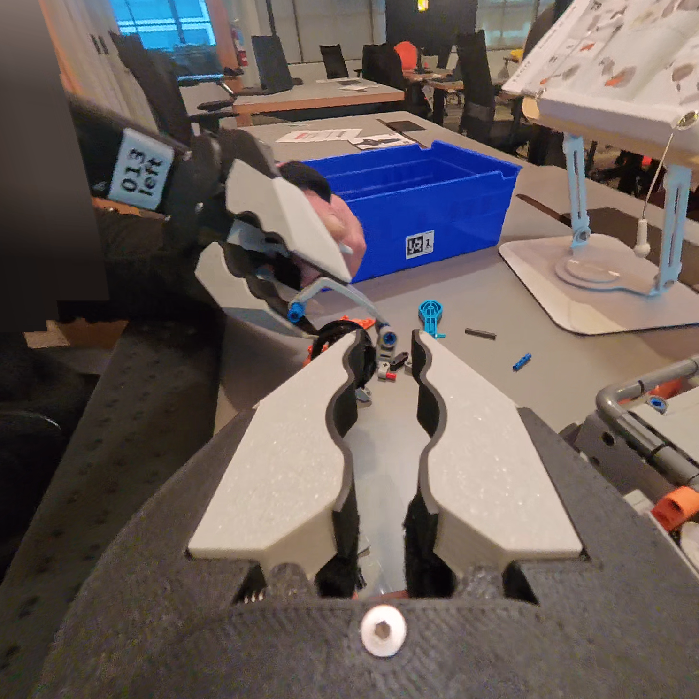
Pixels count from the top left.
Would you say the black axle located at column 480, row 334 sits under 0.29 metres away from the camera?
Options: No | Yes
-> No
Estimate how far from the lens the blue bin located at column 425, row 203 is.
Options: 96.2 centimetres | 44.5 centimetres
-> 44.5 centimetres
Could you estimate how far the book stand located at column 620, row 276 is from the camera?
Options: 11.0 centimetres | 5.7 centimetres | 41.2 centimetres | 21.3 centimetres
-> 41.2 centimetres
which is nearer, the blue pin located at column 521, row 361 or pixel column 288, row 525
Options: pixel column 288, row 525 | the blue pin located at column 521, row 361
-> pixel column 288, row 525
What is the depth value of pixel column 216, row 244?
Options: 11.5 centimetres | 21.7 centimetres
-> 21.7 centimetres
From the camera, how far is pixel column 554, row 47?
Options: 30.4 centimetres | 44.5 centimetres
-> 44.5 centimetres
